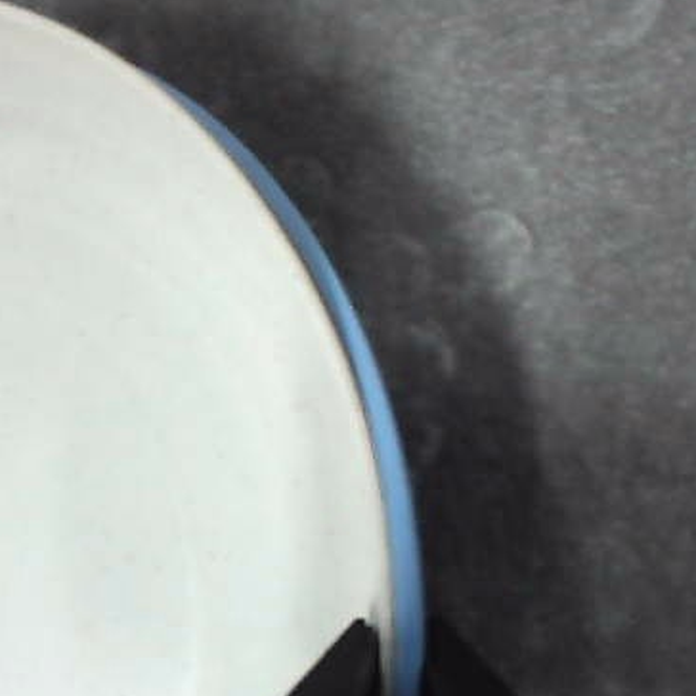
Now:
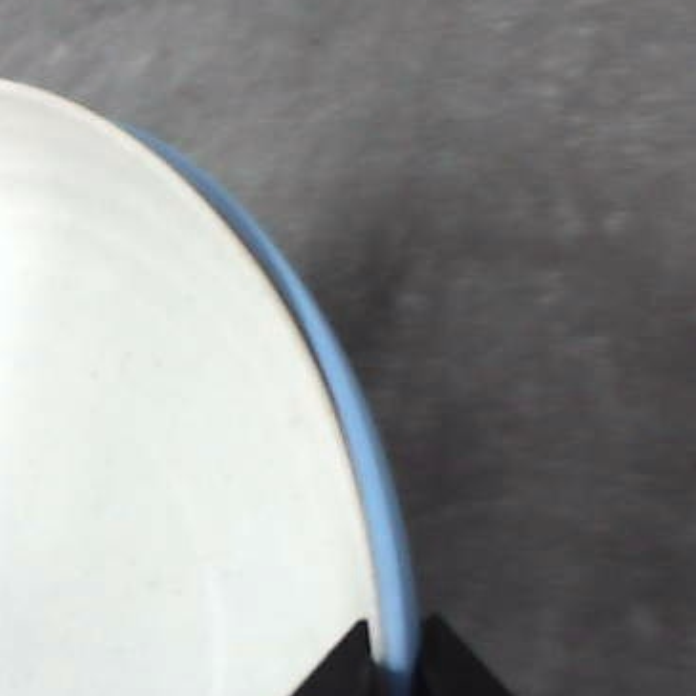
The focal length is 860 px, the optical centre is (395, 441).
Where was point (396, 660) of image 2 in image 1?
moved
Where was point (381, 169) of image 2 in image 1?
out of view
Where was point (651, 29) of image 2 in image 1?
out of view
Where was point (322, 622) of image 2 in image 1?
moved
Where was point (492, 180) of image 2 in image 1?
out of view
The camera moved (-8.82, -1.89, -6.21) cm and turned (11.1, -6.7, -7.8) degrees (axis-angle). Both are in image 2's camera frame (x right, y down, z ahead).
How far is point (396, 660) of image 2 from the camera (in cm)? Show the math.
Same point in image 1: it moved, so can't triangulate
Depth ≈ 10.6 cm
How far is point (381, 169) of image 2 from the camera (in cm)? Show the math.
Same point in image 1: out of view, so can't triangulate
Depth ≈ 31.0 cm
